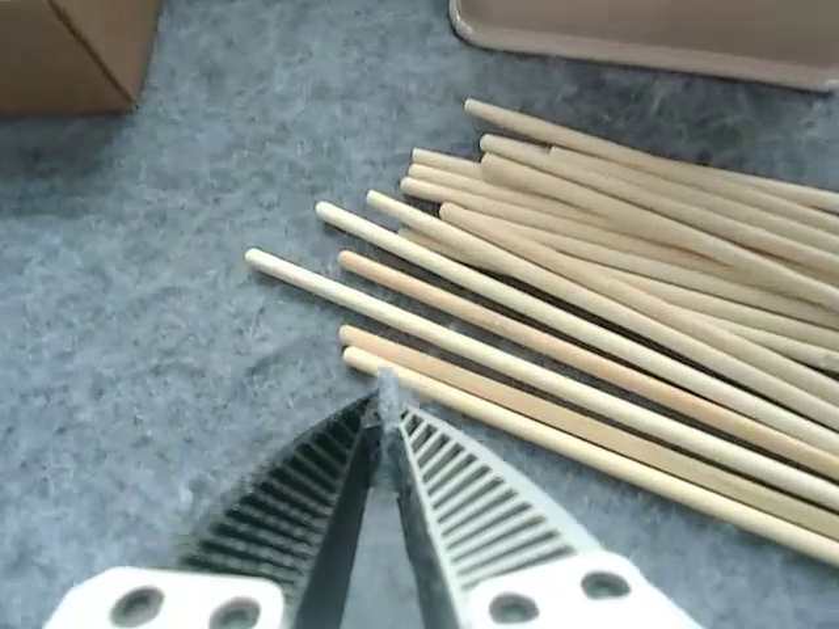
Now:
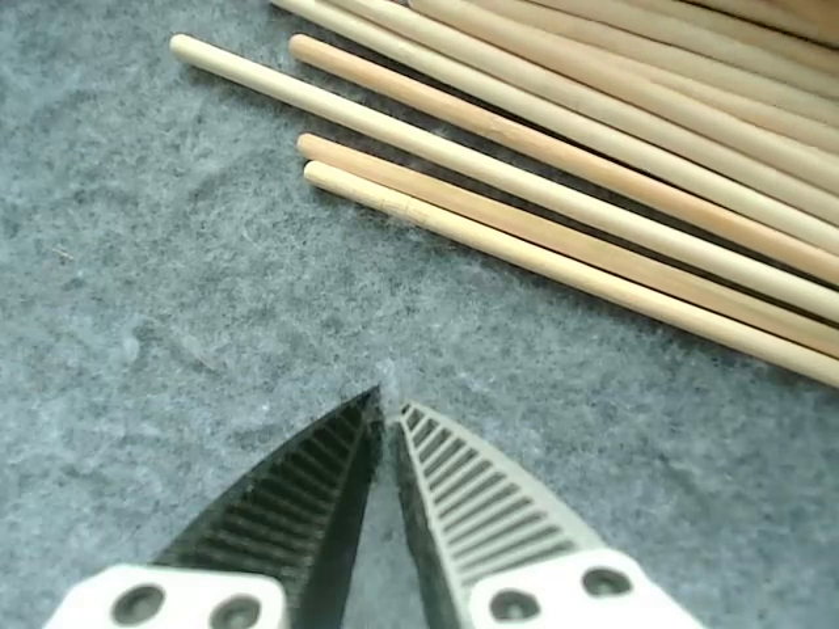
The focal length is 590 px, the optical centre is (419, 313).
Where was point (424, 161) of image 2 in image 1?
[439, 349]
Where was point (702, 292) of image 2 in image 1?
[674, 463]
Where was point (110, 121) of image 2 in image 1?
[190, 310]
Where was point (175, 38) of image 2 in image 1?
[248, 250]
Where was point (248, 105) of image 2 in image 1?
[301, 301]
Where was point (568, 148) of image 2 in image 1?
[558, 341]
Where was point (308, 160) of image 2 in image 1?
[346, 345]
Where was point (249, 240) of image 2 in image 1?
[294, 408]
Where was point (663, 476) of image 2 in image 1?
out of view
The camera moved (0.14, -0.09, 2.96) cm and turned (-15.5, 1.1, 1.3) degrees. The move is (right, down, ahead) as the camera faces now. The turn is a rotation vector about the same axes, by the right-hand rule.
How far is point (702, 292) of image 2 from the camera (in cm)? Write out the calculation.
Match in image 1: (674, 463)
Lens distortion: small
Without the rotation = (674, 463) rotated by (15.5, -1.1, -1.3) degrees = (655, 294)
Disparity in x = 655 − 702 = -47 px
Pixels from centre = 655 − 419 = 236 px
Depth = (focal length × move right − pixels from centre × move ahead) / disparity = (590 × 0.14 − 236 × 2.96) / (-47) = (82.6 − 698.56) / (-47) = -615.96 / (-47) = 13.1 cm
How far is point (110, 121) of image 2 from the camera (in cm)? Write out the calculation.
Match in image 1: (190, 310)
Lens distortion: small
Without the rotation = (190, 310) rotated by (15.5, -1.1, -1.3) degrees = (166, 151)
Disparity in x = 166 − 110 = 56 px
Pixels from centre = 166 − 419 = -253 px
Depth = (focal length × move right − pixels from centre × move ahead) / disparity = (590 × 0.14 − (-253) × 2.96) / 56 = (82.6 − (-748.88)) / 56 = 831.48 / 56 = 14.8 cm
